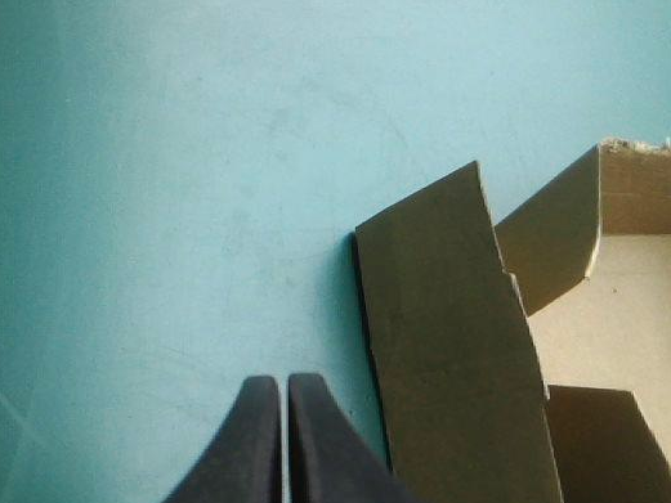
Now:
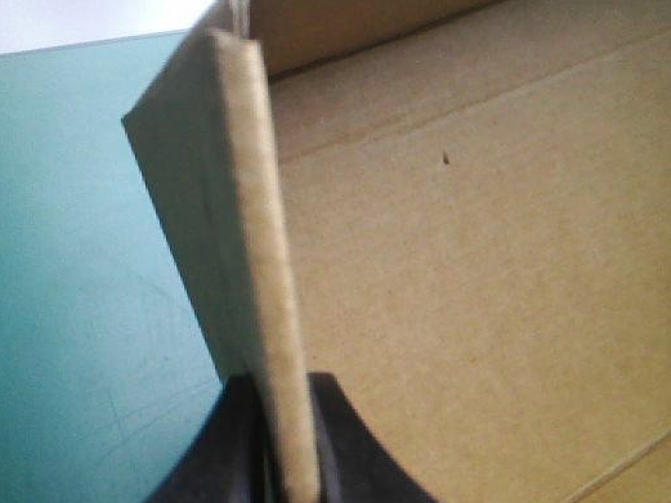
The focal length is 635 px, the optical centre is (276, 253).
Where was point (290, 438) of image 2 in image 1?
moved
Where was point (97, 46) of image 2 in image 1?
out of view
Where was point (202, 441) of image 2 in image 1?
on the gripper
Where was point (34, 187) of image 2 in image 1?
[332, 24]
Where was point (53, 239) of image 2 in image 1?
[337, 78]
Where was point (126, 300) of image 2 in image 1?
[386, 161]
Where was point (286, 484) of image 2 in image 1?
moved
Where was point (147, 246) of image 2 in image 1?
[414, 123]
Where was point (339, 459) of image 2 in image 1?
on the gripper
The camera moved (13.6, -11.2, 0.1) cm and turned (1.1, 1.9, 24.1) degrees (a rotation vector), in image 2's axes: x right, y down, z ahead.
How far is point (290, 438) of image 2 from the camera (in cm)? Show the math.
Match in image 1: it moved, so can't triangulate
Estimated depth ≈ 8.9 cm
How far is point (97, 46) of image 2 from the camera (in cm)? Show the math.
Match in image 1: out of view, so can't triangulate
Estimated depth ≈ 56.4 cm
